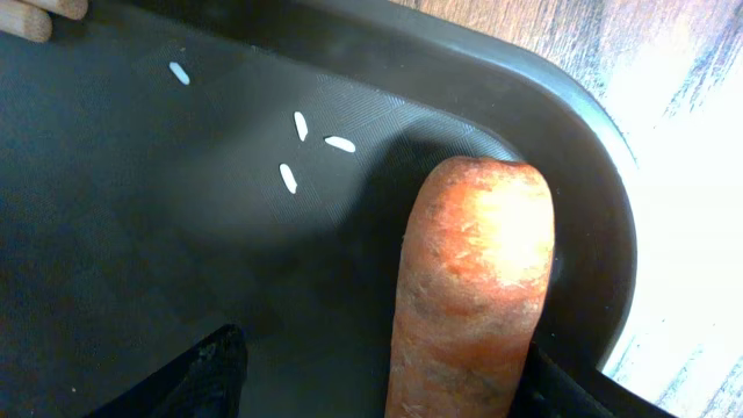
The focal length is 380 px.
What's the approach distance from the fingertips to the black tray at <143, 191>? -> 1.6 centimetres
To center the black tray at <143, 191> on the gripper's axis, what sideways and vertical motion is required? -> 5.7 centimetres to the left and 3.5 centimetres up
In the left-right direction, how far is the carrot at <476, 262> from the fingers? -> 2.0 centimetres to the right
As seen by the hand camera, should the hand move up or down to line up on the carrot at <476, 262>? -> Up
